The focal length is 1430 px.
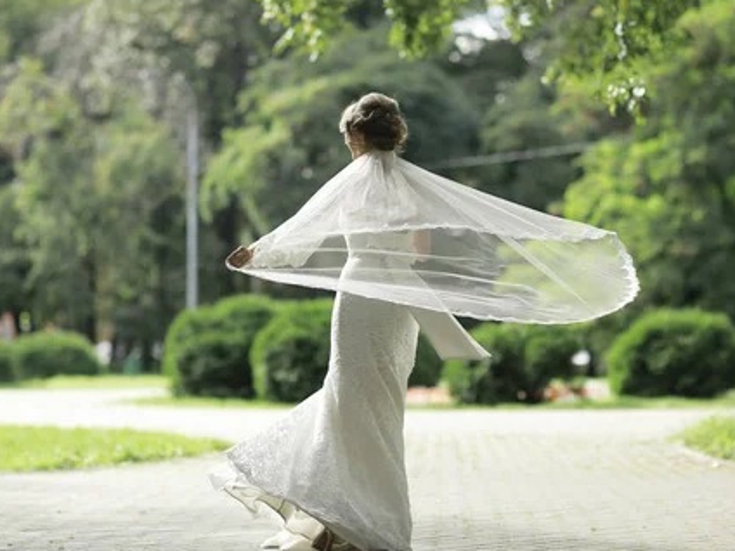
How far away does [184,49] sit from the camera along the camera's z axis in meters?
43.6

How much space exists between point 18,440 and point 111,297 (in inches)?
1590

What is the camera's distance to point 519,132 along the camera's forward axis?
4470cm

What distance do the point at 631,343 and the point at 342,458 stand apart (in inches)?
756

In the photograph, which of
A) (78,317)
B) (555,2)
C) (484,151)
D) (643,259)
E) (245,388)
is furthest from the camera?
(78,317)

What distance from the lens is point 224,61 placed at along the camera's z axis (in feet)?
147

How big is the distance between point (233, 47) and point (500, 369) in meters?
22.6

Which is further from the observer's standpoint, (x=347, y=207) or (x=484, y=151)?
(x=484, y=151)

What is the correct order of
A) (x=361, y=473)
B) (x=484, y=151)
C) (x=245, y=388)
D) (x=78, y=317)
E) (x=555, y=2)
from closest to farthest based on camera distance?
(x=361, y=473)
(x=555, y=2)
(x=245, y=388)
(x=484, y=151)
(x=78, y=317)

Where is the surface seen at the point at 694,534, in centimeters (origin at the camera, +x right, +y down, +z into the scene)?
(197, 156, 862)

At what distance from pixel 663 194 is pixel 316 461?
102 ft

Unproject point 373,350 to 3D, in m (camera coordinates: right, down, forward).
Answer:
(0.03, 0.40, 7.59)

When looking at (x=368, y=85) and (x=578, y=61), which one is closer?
(x=578, y=61)

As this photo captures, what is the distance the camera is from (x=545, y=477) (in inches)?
487

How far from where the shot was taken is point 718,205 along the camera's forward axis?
3718cm

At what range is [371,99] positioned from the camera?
7.83 meters

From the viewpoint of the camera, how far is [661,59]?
1441cm

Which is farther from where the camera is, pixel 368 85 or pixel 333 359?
pixel 368 85

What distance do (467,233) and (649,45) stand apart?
20.3ft

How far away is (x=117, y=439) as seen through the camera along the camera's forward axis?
52.6ft

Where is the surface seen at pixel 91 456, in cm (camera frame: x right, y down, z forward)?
(-270, 177, 1412)

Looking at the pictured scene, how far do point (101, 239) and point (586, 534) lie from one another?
129 feet

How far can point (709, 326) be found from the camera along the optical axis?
25248mm
